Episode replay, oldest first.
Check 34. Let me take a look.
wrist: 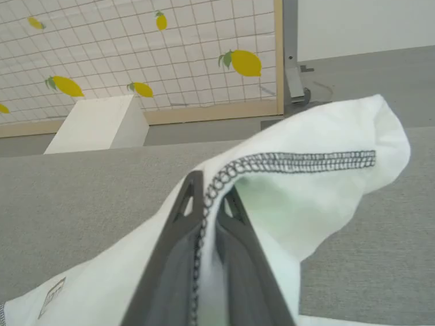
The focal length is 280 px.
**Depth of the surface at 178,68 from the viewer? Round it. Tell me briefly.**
About 82 centimetres from the camera.

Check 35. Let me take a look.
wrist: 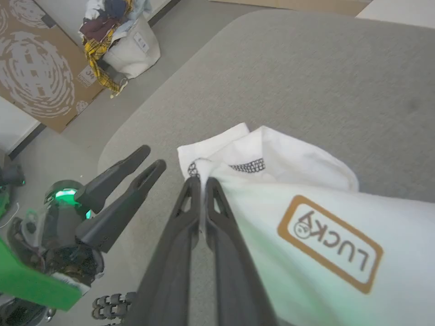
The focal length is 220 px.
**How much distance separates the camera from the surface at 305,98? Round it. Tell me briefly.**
28 centimetres from the camera.

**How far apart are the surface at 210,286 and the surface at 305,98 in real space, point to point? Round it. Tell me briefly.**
roughly 24 centimetres

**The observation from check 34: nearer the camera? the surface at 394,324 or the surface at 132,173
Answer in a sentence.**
That would be the surface at 394,324.

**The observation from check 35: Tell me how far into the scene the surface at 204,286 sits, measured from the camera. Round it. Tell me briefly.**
22 centimetres from the camera.

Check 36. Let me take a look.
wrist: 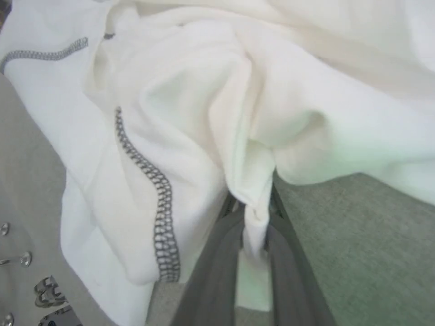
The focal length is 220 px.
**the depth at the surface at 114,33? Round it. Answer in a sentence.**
That's 16 centimetres.

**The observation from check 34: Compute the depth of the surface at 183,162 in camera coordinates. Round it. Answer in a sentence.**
It's 37 centimetres away.

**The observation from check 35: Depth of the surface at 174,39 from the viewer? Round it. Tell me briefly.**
Looks like 143 centimetres.

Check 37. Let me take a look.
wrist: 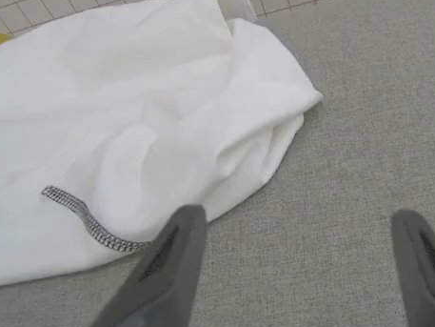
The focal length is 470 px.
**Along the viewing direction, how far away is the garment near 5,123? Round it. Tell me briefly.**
Estimated at 34 centimetres.

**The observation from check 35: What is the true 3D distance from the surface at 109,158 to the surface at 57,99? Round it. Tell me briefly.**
Roughly 130 centimetres.

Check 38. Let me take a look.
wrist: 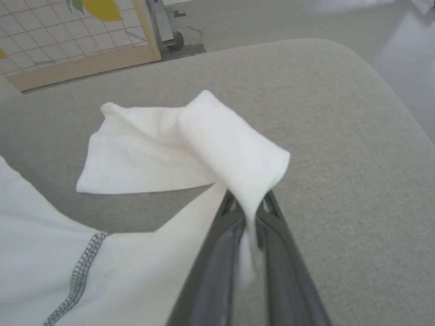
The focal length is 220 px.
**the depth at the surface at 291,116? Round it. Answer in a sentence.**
I'd estimate 25 centimetres.

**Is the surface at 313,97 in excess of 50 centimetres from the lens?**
No

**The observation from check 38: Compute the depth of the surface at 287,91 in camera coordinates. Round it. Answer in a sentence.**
I'd estimate 26 centimetres.

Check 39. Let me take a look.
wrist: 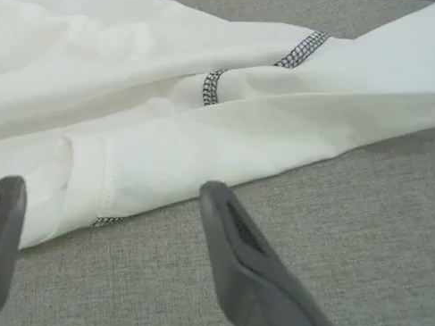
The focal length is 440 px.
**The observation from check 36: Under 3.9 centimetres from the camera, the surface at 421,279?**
No

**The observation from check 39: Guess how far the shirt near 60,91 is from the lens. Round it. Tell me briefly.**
Somewhere near 24 centimetres.

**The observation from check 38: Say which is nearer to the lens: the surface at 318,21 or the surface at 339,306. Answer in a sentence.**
Pretty sure it's the surface at 339,306.

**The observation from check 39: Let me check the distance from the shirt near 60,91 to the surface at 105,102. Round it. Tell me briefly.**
Estimated: 3 centimetres.

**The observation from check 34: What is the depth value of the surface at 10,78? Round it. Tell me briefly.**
89 centimetres from the camera.

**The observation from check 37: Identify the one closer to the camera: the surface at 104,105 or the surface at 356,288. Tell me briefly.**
Looks like the surface at 356,288.

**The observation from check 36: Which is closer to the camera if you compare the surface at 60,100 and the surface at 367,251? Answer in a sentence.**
That's the surface at 367,251.

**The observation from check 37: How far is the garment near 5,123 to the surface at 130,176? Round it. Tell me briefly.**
Around 13 centimetres, point to point.

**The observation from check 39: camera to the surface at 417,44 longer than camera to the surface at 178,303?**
Yes

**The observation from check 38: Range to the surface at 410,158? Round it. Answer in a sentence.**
It's about 21 centimetres away.

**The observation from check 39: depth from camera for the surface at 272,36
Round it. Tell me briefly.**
Approximately 24 centimetres.

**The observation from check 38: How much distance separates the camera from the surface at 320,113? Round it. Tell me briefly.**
Approximately 25 centimetres.

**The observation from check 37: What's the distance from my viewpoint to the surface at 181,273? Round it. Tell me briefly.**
Depth: 8 centimetres.

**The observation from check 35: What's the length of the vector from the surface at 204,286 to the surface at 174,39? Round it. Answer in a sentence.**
The distance is about 155 centimetres.

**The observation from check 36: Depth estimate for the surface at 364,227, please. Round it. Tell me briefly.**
Close to 10 centimetres.

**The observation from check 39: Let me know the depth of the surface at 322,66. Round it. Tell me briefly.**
22 centimetres.

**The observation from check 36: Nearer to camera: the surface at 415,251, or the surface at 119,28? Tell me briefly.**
The surface at 415,251, it seems.

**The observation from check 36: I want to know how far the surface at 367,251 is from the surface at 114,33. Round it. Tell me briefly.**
approx 20 centimetres

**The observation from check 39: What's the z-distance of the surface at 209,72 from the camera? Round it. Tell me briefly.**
Roughly 23 centimetres.

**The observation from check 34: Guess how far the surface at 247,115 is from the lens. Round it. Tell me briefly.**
About 94 centimetres.

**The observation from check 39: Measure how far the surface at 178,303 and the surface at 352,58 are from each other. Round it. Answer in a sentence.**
The distance is about 13 centimetres.

